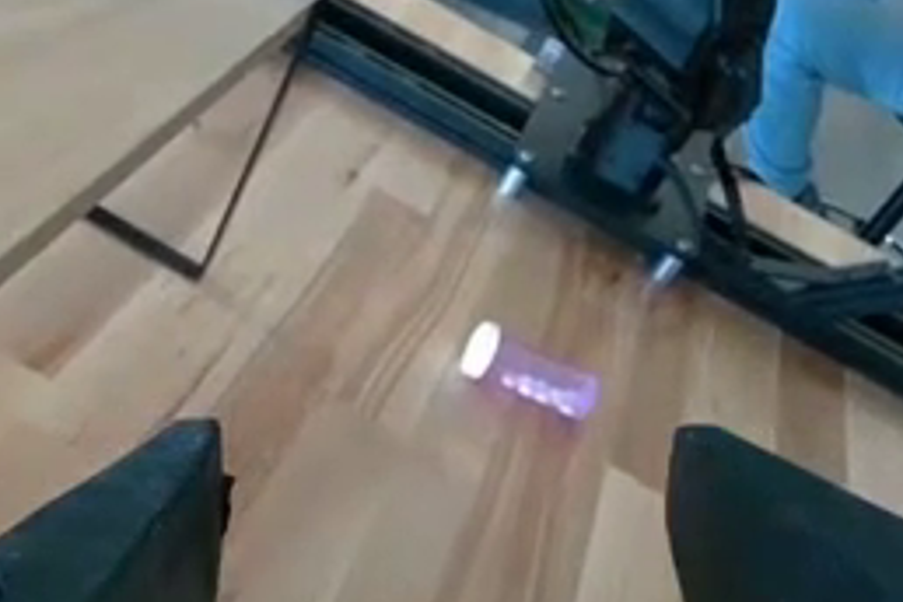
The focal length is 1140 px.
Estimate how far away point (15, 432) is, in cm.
41.3
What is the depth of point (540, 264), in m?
0.643
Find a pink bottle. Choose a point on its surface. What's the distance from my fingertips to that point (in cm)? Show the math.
Where the fingertips would meet: pixel (469, 481), depth ≈ 11.0 cm
Pink bottle: pixel (502, 362), depth ≈ 53.9 cm
Ahead = object depth − fingertip depth = 53.9 − 11.0 = 42.9 cm
Right of the fingertips ≈ 5.5 cm
Down from the fingertips ≈ 1.9 cm
Straight-line distance = √(ahead² + right² + down²) = √(42.9² + 5.5² + 1.9²) = 43.3 cm
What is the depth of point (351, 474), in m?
0.464
